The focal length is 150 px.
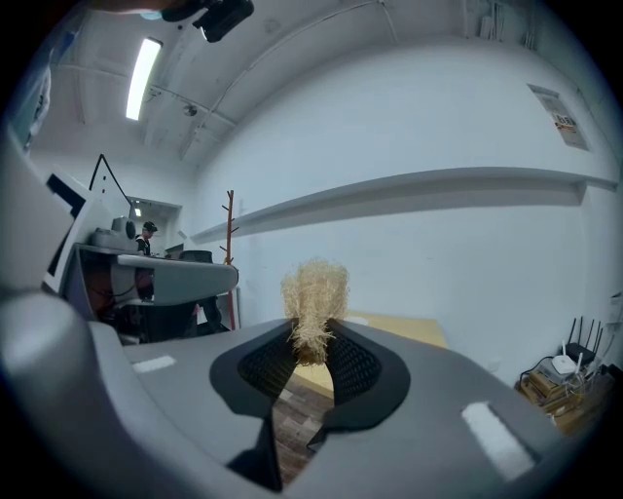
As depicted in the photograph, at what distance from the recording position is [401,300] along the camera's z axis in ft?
2.35

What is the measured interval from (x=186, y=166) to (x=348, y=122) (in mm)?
3496

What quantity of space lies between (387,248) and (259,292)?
46.86 inches

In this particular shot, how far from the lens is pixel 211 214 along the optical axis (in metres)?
1.76

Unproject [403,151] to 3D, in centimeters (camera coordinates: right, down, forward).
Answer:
(45.3, -47.8, 59.1)

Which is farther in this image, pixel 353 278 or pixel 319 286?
pixel 353 278

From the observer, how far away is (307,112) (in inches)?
37.14

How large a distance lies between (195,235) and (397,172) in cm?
294.1

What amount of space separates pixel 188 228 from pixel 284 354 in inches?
137.70

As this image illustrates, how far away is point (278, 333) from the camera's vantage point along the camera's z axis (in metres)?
0.08

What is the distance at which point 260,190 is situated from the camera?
3.820 ft

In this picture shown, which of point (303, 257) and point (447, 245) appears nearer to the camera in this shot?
point (447, 245)

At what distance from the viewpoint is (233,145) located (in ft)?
5.26

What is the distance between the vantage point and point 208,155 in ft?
7.22

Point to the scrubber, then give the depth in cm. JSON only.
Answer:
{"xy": [314, 291], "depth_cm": 11.1}

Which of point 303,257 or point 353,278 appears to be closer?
point 353,278

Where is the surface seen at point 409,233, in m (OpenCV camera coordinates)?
(0.521, -0.073, 0.710)

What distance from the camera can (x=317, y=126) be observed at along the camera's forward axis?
0.88 metres
